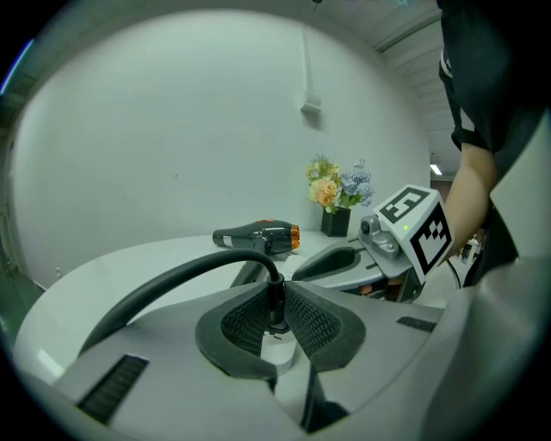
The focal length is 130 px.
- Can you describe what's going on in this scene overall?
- A gripper is holding a black cable above a white table in a room with a plain pale wall. Other things are in view too, including flowers in a dark vase and a second device with black and white markers on it. A person in dark clothing is at the right side.
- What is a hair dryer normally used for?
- It is used to blow warm air to dry wet hair.
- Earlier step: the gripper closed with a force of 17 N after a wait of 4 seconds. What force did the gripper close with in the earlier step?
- 17 N
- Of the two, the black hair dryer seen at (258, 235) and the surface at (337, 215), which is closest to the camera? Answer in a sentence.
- Of the surface at (337, 215) and the black hair dryer seen at (258, 235), the one nearer the lens is the black hair dryer seen at (258, 235).
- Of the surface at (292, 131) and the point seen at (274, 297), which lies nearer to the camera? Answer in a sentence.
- Weighing the surface at (292, 131) against the point seen at (274, 297) for camera distance, the nearer is the point seen at (274, 297).
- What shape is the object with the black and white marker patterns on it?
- It is shaped like a cube.
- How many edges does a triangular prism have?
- A triangular prism has nine edges.
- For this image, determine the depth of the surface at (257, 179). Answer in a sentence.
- The surface at (257, 179) appears at a camera distance of 510 mm.
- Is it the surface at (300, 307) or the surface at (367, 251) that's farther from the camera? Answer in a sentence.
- Between the surface at (300, 307) and the surface at (367, 251), the greater distance from the camera belongs to the surface at (367, 251).
